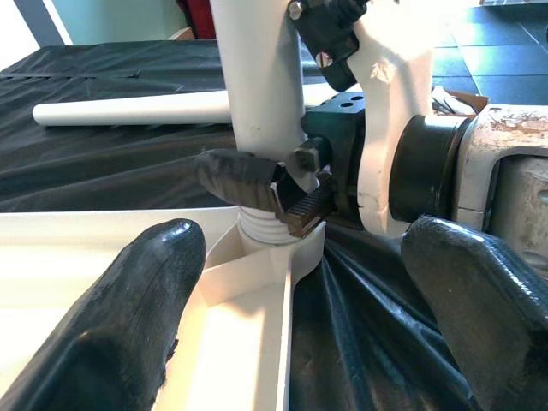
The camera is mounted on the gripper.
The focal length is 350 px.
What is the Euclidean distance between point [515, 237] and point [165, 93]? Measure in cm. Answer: Taking depth into account, point [515, 237] and point [165, 93] are 44.8 centimeters apart.
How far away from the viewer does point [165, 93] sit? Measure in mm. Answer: Looking through the camera, point [165, 93] is about 463 millimeters away.
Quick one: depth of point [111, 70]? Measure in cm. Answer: In this image, the depth of point [111, 70] is roughly 55.4 centimeters.
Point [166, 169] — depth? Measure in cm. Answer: From the viewpoint of this photo, point [166, 169] is 33.6 centimeters away.
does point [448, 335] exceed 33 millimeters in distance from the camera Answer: Yep.
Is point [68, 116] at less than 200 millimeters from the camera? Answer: Nope.
